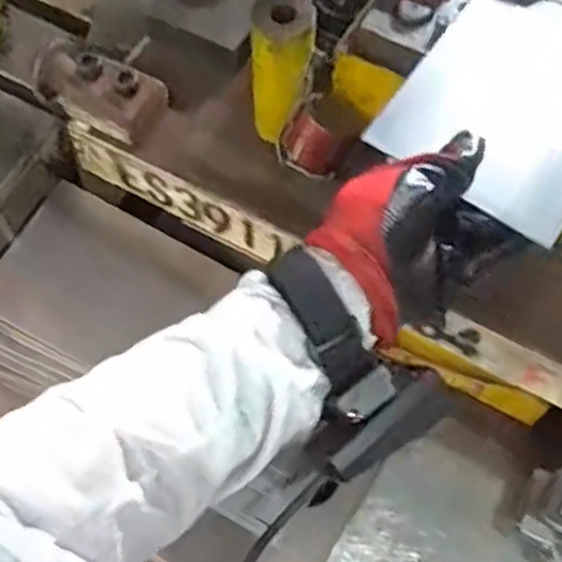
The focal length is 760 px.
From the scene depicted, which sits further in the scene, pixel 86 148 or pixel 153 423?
pixel 86 148

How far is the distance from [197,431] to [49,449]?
0.060 meters

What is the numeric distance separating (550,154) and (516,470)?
0.247m

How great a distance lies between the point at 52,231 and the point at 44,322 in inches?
3.08

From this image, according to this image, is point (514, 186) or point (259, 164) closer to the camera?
point (514, 186)

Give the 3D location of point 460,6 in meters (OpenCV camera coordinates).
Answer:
(0.111, -0.167, 0.493)

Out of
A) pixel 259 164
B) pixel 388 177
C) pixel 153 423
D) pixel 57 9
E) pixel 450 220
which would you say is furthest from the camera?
pixel 57 9

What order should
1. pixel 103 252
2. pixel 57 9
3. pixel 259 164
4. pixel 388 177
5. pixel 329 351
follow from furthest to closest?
pixel 57 9
pixel 103 252
pixel 259 164
pixel 388 177
pixel 329 351

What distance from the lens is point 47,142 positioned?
572 mm

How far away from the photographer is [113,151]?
570 mm

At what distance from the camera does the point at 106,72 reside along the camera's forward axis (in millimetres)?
539

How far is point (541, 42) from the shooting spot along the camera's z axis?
1.587 feet

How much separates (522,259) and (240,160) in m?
0.205

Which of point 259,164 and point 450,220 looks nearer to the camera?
point 450,220

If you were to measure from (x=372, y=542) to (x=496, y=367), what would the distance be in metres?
0.156

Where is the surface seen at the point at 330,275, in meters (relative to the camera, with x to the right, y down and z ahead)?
(0.023, -0.002, 0.355)

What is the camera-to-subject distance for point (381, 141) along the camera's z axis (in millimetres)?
451

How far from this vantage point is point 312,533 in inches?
21.86

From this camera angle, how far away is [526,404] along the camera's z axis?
0.557 meters

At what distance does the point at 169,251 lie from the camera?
657mm

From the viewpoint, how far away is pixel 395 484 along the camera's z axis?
0.556 meters

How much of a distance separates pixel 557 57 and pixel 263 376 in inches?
11.19

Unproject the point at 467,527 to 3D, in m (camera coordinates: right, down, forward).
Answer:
(0.137, 0.181, 0.543)
